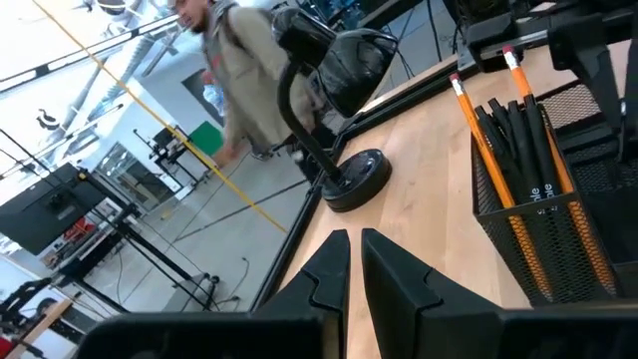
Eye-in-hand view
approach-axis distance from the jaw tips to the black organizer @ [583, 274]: 2.9 inches
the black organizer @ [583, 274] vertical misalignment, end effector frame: Down: 2.6 inches
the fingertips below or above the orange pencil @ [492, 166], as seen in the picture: Below
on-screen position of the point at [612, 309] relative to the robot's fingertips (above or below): Below
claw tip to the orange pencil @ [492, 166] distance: 6.5 inches
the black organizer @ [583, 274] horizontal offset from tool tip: Right: 6.1 inches
